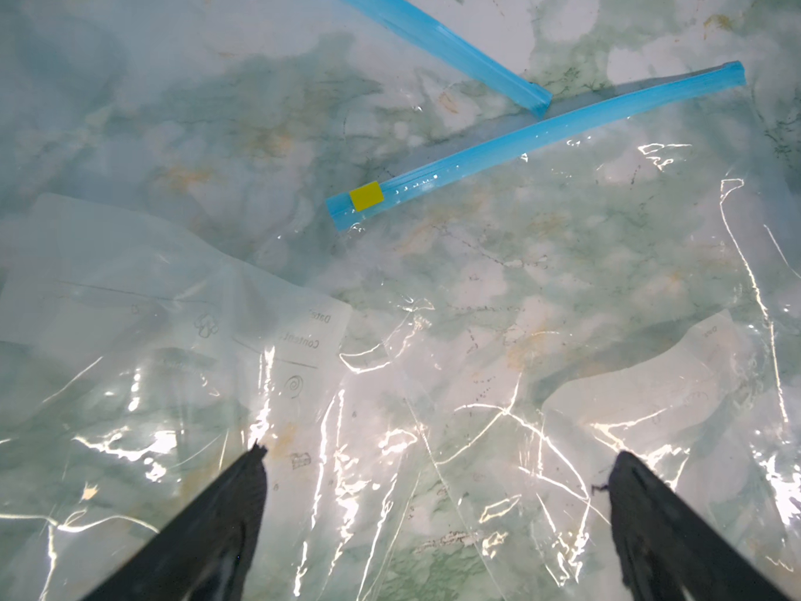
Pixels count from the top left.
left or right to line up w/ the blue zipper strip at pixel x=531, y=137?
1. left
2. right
2.
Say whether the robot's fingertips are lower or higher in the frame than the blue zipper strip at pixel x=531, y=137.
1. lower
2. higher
1.
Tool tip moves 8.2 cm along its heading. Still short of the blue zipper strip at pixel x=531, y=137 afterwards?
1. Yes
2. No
1.
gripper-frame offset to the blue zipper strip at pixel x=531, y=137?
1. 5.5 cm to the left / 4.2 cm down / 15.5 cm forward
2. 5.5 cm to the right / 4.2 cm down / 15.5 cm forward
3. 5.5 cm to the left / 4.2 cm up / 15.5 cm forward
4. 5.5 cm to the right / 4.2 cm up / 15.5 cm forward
4.
